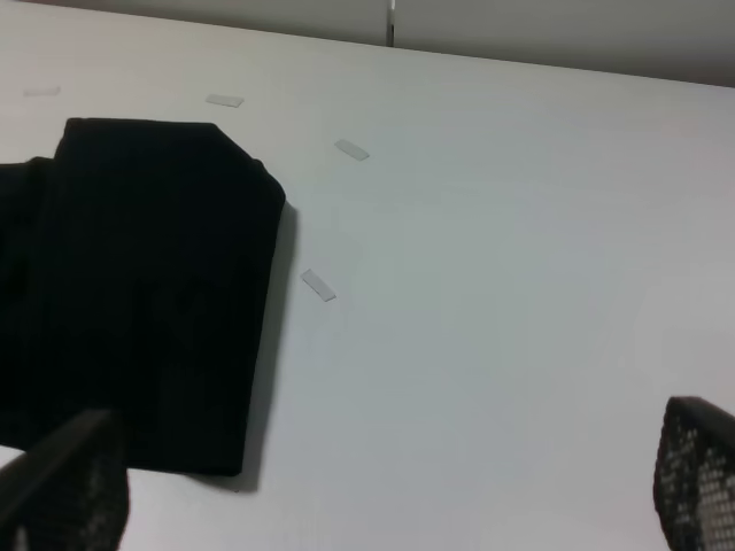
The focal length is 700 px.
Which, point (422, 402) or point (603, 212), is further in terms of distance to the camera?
point (603, 212)

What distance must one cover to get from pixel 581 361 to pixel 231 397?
0.207 meters

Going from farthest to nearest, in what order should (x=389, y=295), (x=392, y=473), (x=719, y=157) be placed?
(x=719, y=157), (x=389, y=295), (x=392, y=473)

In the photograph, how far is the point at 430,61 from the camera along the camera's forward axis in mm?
653

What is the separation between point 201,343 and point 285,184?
0.173 m

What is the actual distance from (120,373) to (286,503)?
11.8 centimetres

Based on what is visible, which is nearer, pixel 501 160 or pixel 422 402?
pixel 422 402

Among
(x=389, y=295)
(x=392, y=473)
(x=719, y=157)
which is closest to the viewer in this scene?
(x=392, y=473)

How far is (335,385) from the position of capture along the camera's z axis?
0.407m

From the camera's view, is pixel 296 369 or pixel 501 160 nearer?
pixel 296 369

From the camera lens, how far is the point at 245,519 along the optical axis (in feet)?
1.151

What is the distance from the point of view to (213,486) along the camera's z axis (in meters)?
0.363

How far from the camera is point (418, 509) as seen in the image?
35.7 cm

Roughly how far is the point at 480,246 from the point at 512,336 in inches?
3.16

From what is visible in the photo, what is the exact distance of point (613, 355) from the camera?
425 mm

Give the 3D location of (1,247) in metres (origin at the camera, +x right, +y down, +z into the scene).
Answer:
(-0.237, -0.019, 0.454)

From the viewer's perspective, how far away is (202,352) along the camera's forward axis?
1.307ft

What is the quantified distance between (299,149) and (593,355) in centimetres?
27.8

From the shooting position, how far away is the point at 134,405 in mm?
381

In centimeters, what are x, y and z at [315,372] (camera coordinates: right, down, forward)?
(-3.2, 5.7, 41.3)

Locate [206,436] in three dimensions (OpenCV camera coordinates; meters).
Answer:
(-0.087, 0.085, 0.372)

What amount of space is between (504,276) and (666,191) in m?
0.157

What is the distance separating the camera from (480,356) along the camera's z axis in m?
0.423
